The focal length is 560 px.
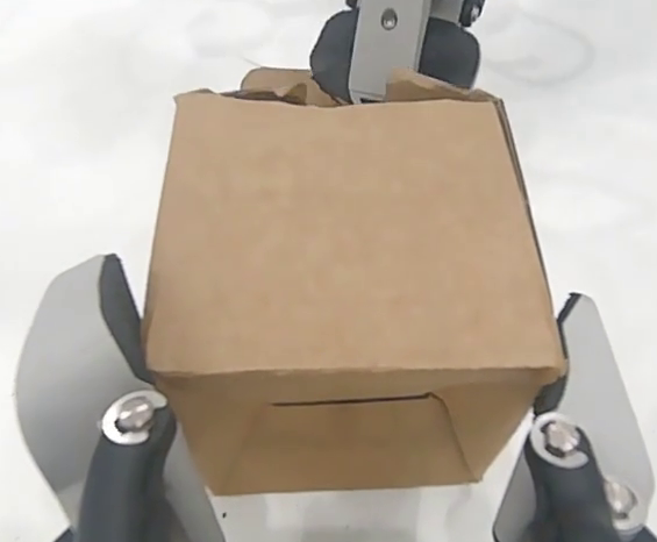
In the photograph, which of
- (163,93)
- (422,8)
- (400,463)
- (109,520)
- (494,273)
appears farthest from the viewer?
(163,93)

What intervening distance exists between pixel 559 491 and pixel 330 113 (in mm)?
101

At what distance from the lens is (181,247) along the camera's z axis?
114 millimetres

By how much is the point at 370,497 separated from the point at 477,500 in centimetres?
3.2

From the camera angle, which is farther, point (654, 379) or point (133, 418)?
point (654, 379)

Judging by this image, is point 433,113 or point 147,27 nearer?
point 433,113

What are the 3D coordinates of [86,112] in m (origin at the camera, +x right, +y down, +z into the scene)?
(-0.108, -0.071, 0.255)

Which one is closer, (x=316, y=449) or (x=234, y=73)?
(x=316, y=449)

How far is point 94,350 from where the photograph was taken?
0.092 metres

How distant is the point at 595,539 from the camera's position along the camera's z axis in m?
0.071

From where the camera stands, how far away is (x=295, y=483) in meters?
0.147

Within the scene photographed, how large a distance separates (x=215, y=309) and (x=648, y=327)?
0.559 ft

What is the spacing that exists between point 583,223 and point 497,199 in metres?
0.127

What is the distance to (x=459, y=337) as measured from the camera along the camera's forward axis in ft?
0.325

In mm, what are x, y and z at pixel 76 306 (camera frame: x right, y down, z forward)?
(-44, 6, 99)

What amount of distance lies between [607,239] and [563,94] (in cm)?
9.4

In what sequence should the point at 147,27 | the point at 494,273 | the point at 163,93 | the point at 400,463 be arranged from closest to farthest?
the point at 494,273 < the point at 400,463 < the point at 163,93 < the point at 147,27

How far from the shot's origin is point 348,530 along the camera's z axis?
0.509 ft

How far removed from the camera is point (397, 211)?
0.120m

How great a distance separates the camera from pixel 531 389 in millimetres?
102

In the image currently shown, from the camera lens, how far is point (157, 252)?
4.45 inches

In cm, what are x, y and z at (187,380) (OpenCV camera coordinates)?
(-2.4, 1.9, 9.7)
